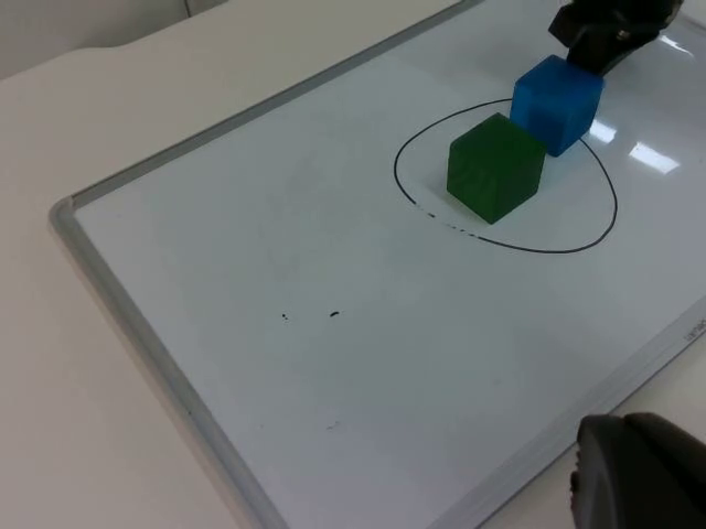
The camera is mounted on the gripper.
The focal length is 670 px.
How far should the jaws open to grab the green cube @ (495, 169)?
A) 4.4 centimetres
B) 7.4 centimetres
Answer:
B
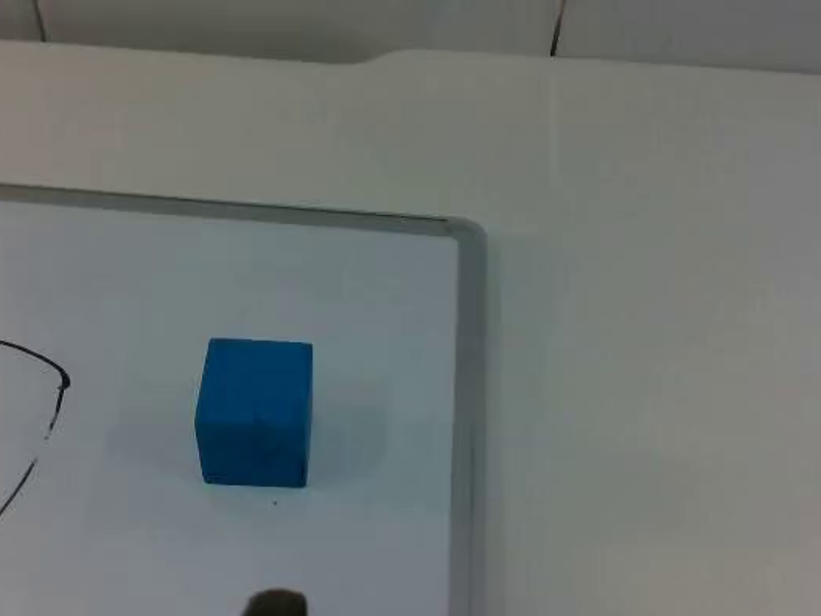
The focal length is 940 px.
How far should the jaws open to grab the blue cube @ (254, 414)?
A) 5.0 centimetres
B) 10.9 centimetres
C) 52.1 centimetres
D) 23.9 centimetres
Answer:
A
